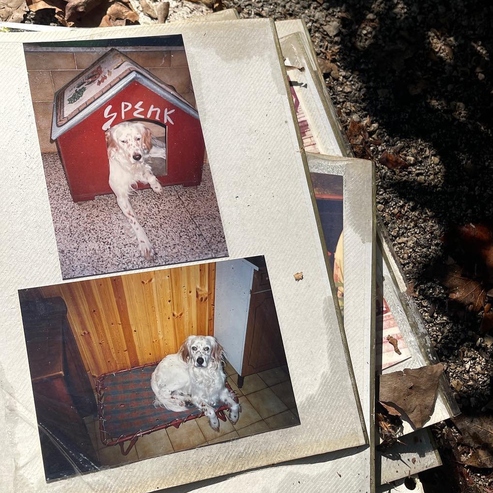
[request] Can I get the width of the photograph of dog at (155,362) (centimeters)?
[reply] 12.9 cm.
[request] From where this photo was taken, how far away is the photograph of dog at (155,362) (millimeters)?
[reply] 416 mm.
